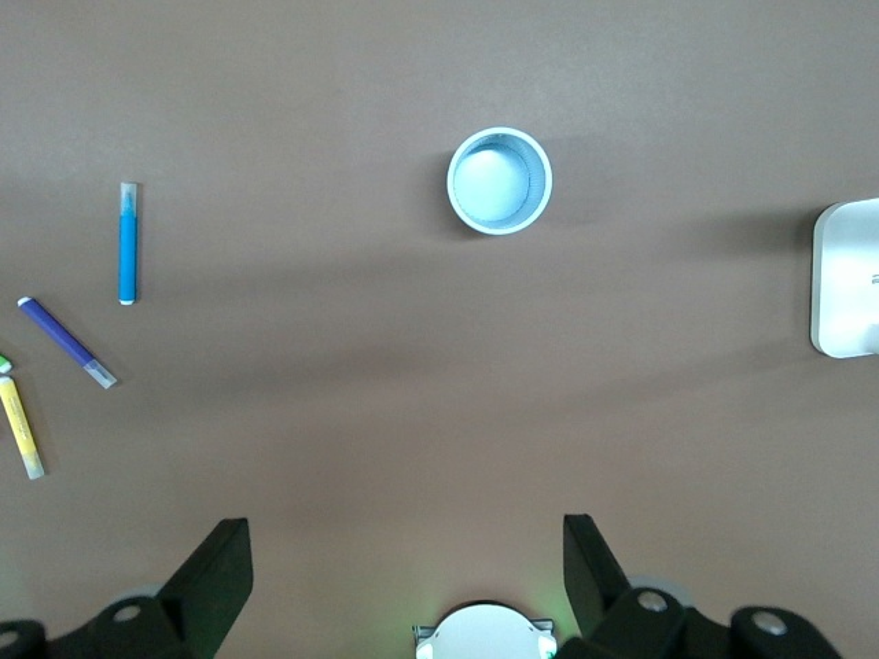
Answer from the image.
> If the hand keeps moving straight where it points, how far until the fingertips are level with the blue cup at (x=497, y=181)? Use centimetres.
I'd say 40.0 centimeters.
> Left/right offset of the blue cup at (x=497, y=181) with respect to the end effector? Use centimetres.
Approximately 7.1 centimeters to the right.
> wrist cam: the blue cup at (x=497, y=181) above or below the jaws' center line, how far
Use centimetres.
16.8 centimeters up.
